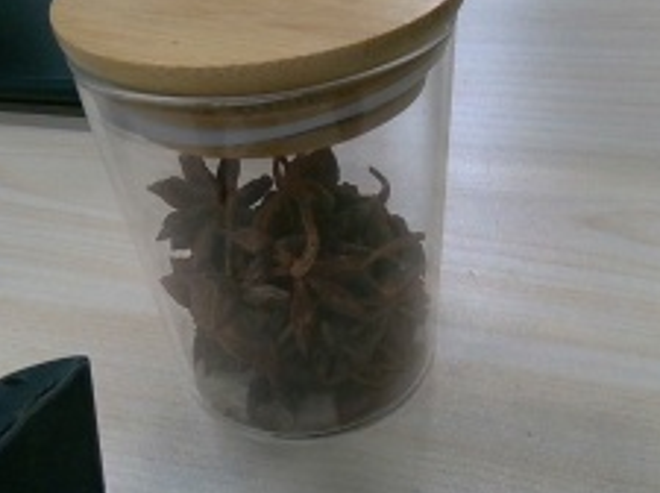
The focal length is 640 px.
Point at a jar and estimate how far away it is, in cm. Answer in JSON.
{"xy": [265, 89], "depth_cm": 8.5}
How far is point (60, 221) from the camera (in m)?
0.210
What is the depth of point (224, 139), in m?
0.091
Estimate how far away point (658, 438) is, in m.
0.138
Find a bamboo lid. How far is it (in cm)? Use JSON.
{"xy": [174, 39], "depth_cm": 8.9}
